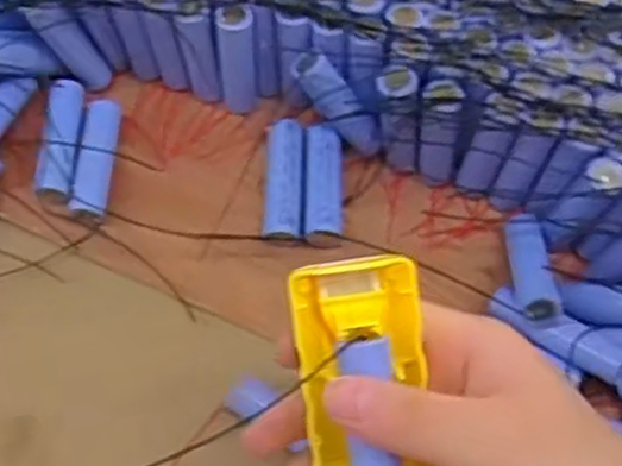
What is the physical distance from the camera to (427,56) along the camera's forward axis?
1.386ft

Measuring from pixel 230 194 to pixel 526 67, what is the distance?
157 millimetres

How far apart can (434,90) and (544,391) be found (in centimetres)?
17.7

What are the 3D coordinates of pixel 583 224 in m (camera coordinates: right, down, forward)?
(0.127, -0.004, 0.431)

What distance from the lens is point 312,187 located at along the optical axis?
45.2 cm

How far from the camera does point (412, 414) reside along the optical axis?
281mm

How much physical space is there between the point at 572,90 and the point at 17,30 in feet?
0.88

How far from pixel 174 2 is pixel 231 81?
55 mm

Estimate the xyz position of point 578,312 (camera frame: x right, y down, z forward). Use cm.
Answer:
(11.9, 3.6, 41.2)

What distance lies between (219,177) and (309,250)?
0.213ft

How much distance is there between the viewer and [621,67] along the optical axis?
0.43 metres

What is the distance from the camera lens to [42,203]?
44.8 centimetres

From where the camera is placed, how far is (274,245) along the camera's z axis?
449mm

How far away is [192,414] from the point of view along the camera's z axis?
0.42 m

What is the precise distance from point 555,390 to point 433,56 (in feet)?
0.60

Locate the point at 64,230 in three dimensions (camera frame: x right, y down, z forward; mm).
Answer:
(-125, -2, 446)

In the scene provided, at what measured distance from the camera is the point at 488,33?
43.8 centimetres

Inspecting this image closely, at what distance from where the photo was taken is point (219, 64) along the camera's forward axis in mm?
461
